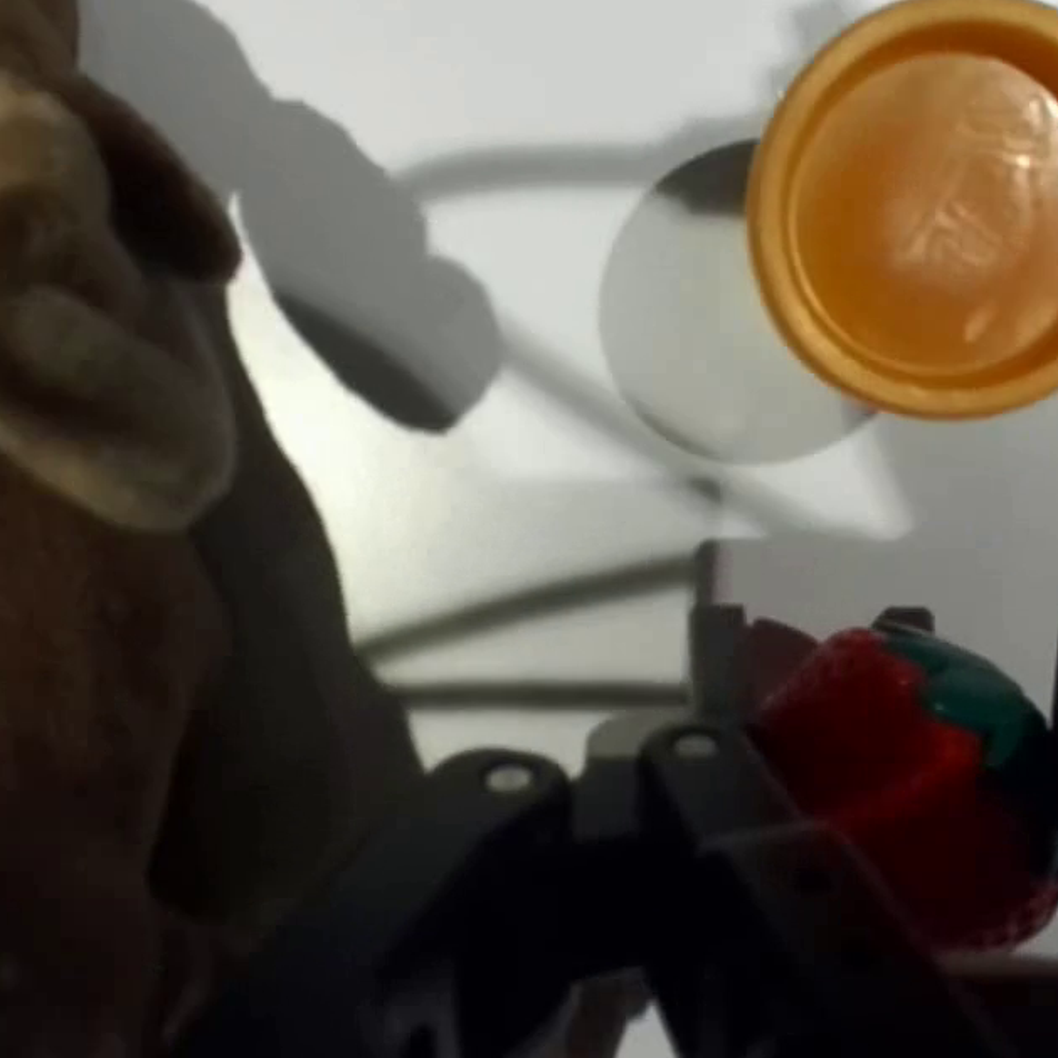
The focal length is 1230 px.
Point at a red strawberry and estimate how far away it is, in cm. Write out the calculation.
Location: (880, 761)
Opposite edges: (817, 647), (1056, 905)
Size in the image = √((1056 - 817)² + (905 - 647)²) = 352 px
True size ≈ 4.2 cm
Depth = focal length × true size / size in the image = 1230 × 4.2 / 352 = 14.7 cm
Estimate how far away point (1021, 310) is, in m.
0.15
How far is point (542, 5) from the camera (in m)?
0.20
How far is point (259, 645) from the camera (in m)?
0.21
